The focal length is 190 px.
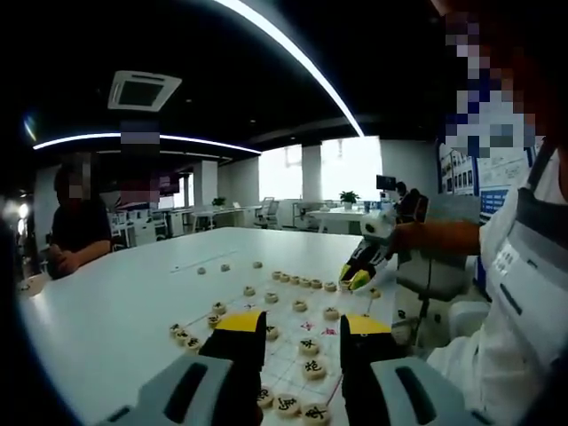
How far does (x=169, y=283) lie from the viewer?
0.39 meters

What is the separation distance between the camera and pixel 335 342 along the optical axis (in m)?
0.22

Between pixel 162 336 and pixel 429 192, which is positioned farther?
pixel 429 192

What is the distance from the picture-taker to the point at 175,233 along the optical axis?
459.1 centimetres

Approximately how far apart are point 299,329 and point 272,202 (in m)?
4.29

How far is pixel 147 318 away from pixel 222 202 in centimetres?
465.6

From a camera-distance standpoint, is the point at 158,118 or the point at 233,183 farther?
the point at 233,183

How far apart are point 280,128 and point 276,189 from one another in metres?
1.96

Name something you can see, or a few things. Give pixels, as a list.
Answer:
- office chair (426, 266)

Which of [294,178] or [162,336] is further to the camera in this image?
[294,178]

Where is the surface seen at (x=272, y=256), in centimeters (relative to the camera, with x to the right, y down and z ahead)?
(-8.6, 9.8, 63.7)

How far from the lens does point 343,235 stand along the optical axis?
3.031 feet

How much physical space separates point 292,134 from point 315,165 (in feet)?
3.53

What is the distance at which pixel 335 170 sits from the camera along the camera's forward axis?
4.65 m

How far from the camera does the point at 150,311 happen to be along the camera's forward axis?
25.9 cm

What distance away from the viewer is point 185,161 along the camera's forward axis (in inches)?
218.41

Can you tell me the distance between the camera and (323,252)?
0.66 metres

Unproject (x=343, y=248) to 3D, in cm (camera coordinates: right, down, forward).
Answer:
(17.8, 7.9, 70.4)
